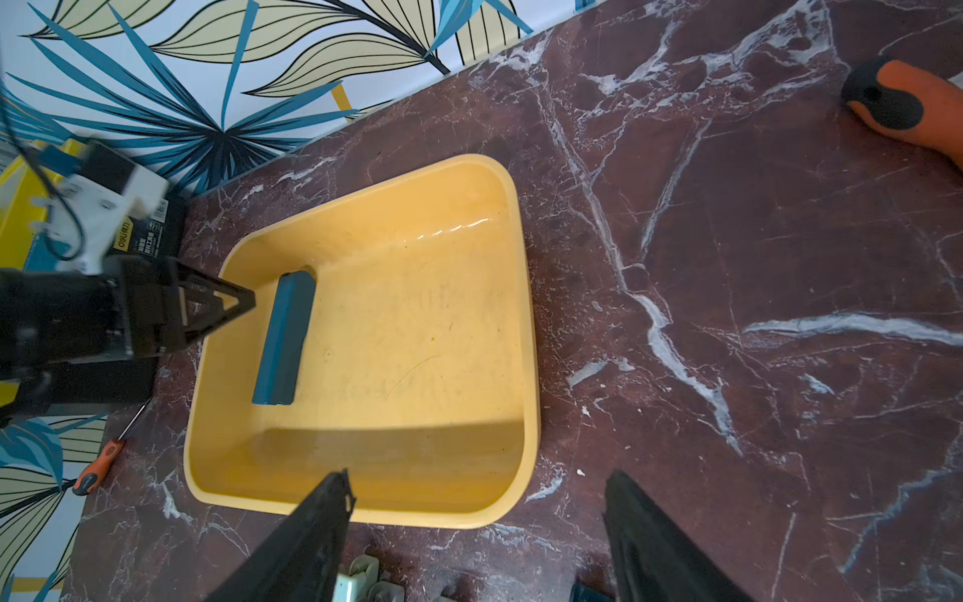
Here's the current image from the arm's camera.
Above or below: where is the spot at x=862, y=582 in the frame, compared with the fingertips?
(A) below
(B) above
(A)
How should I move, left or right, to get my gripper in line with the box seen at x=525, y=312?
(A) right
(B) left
(A)
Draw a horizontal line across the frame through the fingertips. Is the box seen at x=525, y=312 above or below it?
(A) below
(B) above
(B)
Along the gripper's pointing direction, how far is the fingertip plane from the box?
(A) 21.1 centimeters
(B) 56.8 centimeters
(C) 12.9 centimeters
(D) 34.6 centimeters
(C)
